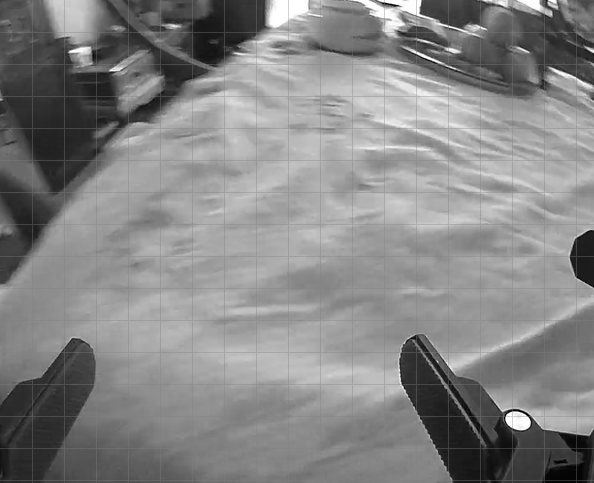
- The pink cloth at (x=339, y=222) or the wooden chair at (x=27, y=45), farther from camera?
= wooden chair
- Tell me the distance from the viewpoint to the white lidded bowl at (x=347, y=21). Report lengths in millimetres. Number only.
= 531
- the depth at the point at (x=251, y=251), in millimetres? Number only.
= 256
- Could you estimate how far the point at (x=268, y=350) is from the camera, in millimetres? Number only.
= 205
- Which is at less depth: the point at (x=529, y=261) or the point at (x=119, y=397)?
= point at (x=119, y=397)
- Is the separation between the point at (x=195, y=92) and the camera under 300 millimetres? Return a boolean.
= False
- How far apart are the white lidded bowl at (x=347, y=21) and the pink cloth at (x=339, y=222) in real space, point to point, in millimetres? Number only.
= 420
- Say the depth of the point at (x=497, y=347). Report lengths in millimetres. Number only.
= 218
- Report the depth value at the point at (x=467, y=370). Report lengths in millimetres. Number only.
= 202
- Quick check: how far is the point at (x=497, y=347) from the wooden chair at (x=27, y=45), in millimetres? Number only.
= 879
